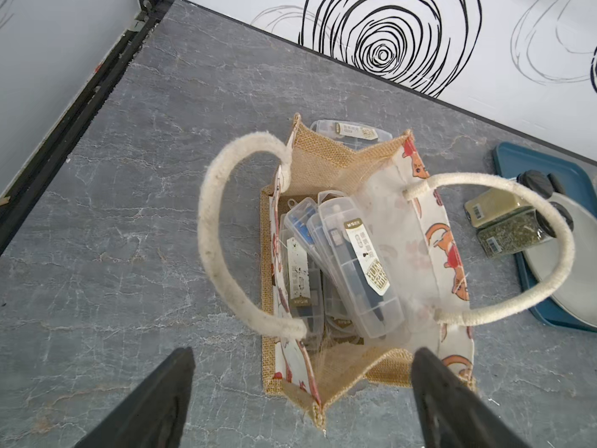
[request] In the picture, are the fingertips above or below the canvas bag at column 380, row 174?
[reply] In the picture, the fingertips are below the canvas bag at column 380, row 174.
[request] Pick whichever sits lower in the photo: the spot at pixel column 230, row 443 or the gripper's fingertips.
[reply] In the photo, the spot at pixel column 230, row 443 appears lower than the gripper's fingertips.
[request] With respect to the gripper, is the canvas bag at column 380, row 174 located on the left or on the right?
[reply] Right, I think.
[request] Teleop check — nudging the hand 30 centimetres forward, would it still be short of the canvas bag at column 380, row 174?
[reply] no
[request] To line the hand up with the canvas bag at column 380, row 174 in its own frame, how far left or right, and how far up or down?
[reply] It's 8.4 centimetres to the right and 3.3 centimetres down in the gripper's frame.
